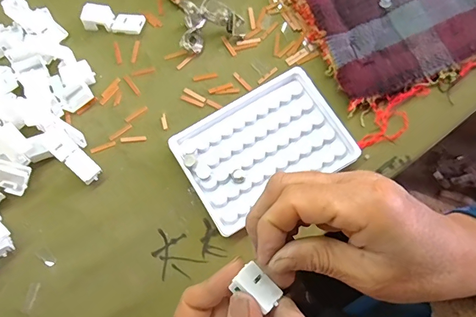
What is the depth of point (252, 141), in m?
0.327
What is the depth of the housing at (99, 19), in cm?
36.4
